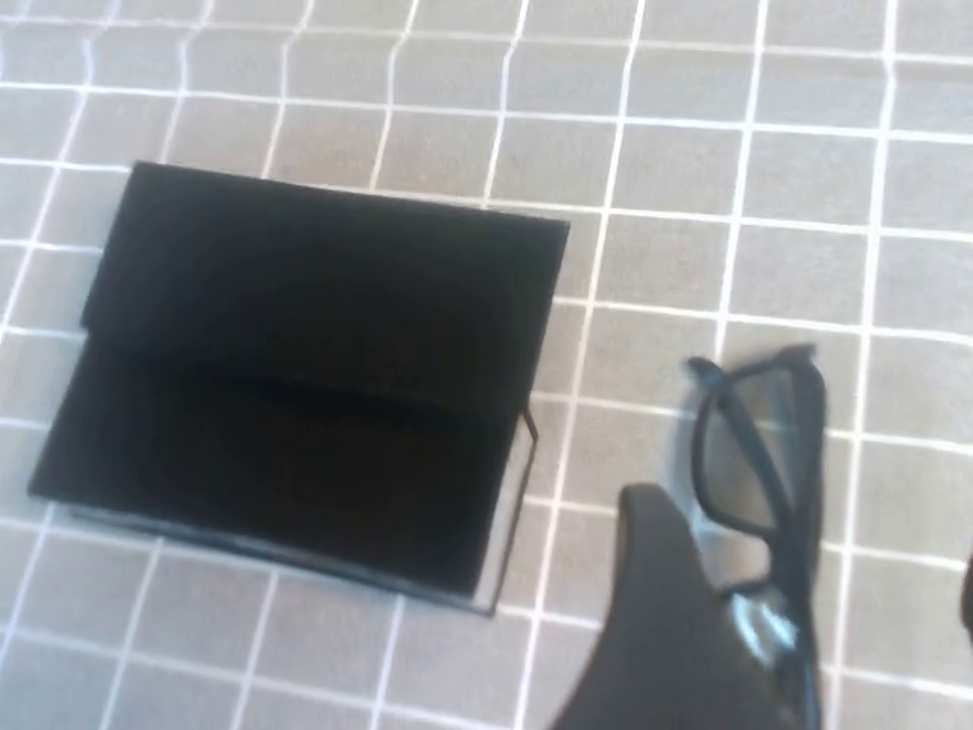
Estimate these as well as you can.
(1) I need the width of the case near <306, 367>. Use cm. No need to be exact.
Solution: about 17 cm
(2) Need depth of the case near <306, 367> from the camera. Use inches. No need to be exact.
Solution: about 12 in
